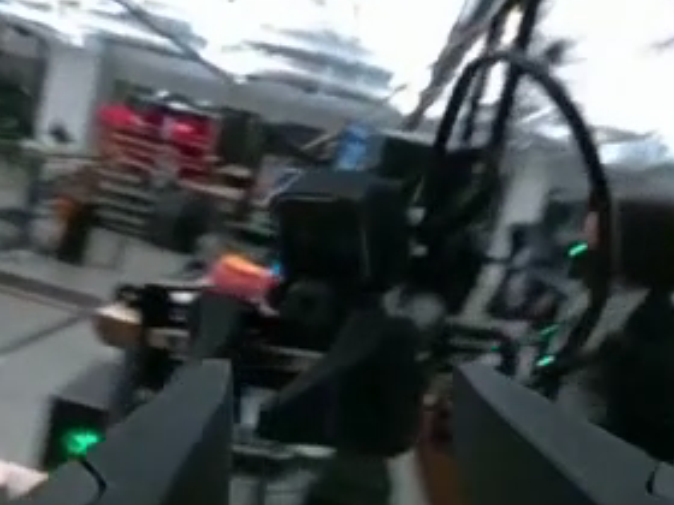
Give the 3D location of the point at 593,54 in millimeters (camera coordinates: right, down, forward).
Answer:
(1449, -1130, 4557)

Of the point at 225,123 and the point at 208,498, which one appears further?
the point at 225,123

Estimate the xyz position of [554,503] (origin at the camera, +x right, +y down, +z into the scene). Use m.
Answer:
(0.020, 0.024, 0.074)

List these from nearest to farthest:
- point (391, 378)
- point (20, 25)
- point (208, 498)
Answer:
point (208, 498)
point (391, 378)
point (20, 25)

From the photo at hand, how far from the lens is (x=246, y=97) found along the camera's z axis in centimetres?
526.5

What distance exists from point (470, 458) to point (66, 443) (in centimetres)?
216.5

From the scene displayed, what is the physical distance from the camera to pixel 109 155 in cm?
533.5

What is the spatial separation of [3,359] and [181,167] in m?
2.047

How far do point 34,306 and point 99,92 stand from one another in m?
1.567

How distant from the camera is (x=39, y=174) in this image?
17.549ft

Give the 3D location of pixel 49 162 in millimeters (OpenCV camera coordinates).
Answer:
(-2016, -631, 5331)

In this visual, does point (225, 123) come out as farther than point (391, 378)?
Yes

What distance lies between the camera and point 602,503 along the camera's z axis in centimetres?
6.7

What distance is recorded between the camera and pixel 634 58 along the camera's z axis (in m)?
4.515

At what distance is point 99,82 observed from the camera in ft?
17.313

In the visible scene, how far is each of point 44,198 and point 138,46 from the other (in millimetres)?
1249

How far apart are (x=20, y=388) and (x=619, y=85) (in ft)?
11.812

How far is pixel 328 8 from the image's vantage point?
514.8cm

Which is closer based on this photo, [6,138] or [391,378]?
[391,378]

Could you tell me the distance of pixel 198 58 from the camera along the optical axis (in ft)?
17.179

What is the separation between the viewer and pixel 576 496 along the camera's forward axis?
0.232 feet

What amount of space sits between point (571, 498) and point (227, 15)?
5.398 meters

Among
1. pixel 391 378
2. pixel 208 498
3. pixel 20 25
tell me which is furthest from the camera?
pixel 20 25
